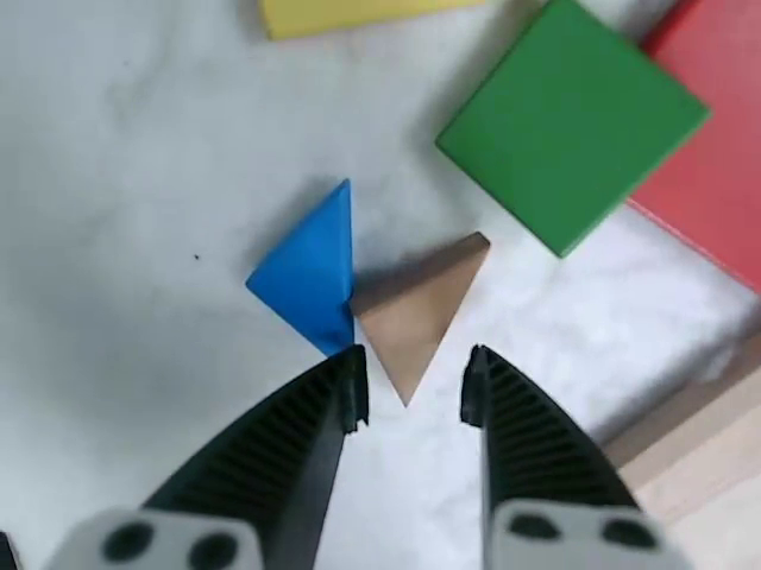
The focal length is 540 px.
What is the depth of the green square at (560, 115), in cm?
11.7
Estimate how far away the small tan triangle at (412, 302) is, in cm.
14.7
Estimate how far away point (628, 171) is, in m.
0.115
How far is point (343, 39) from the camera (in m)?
0.121
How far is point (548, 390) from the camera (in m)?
0.156
